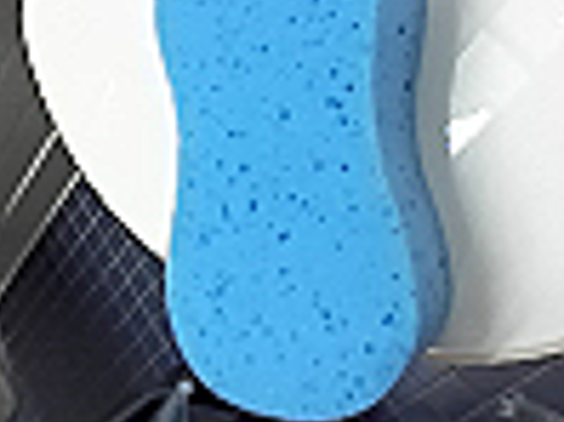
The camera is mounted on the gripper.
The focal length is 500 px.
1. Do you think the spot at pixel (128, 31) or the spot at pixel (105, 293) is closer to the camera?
The spot at pixel (128, 31)
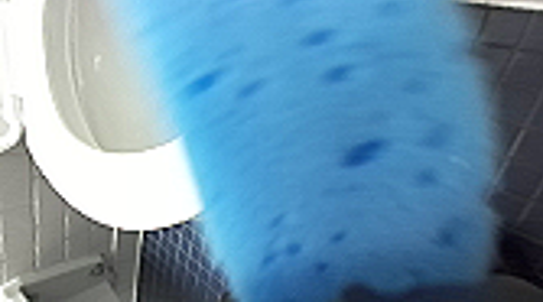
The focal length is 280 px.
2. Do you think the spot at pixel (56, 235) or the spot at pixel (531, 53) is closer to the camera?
The spot at pixel (531, 53)
